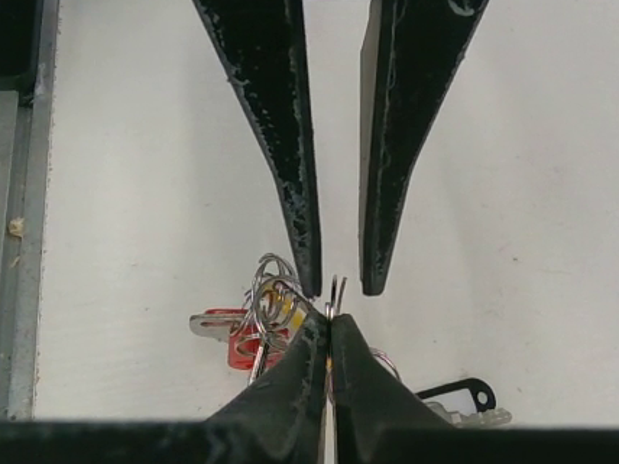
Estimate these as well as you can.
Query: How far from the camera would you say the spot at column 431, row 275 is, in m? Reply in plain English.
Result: Seen from the camera, the spot at column 431, row 275 lies at a depth of 0.31m.
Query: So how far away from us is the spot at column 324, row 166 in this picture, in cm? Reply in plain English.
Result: The spot at column 324, row 166 sits 33cm from the camera.
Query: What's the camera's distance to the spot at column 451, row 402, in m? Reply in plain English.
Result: Along the camera's viewing axis, the spot at column 451, row 402 is 0.27m out.
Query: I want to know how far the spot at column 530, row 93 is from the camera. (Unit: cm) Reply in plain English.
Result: In camera coordinates, the spot at column 530, row 93 has a depth of 39cm.
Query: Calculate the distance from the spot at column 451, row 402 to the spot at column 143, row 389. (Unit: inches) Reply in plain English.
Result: A straight line from the spot at column 451, row 402 to the spot at column 143, row 389 would be 6in long.
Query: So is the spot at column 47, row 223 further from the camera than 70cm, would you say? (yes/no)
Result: no
